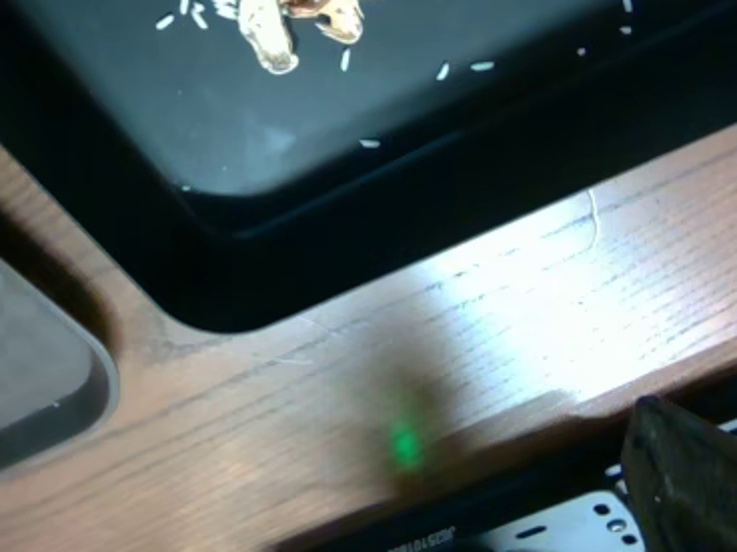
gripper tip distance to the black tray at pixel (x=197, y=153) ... 5.5 in
